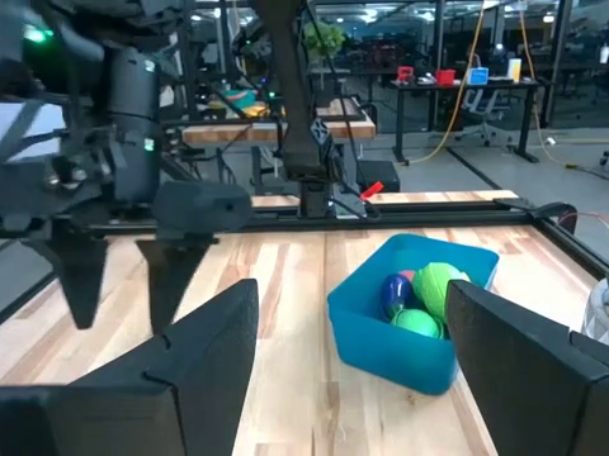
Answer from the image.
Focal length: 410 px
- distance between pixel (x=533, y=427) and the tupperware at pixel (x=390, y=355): 297 millimeters
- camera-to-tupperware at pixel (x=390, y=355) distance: 355 millimeters
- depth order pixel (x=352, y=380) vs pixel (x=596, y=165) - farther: pixel (x=596, y=165)
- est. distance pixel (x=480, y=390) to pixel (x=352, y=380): 307 millimeters
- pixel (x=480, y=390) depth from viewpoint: 88 millimeters
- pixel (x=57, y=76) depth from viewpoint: 240 millimeters
